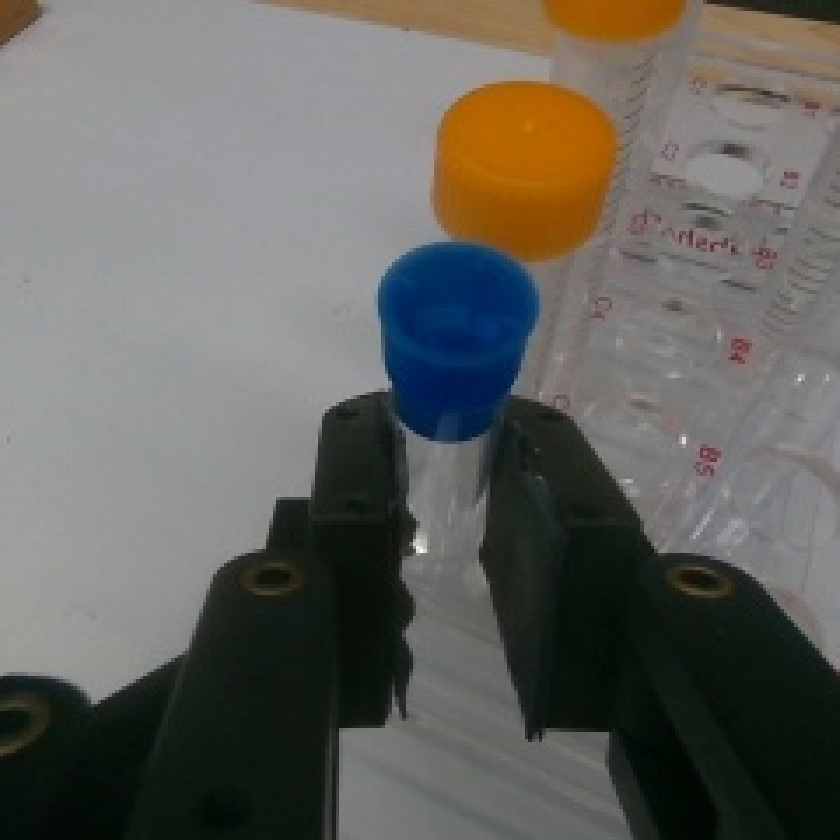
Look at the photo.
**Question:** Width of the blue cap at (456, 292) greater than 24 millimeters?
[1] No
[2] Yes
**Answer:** 1

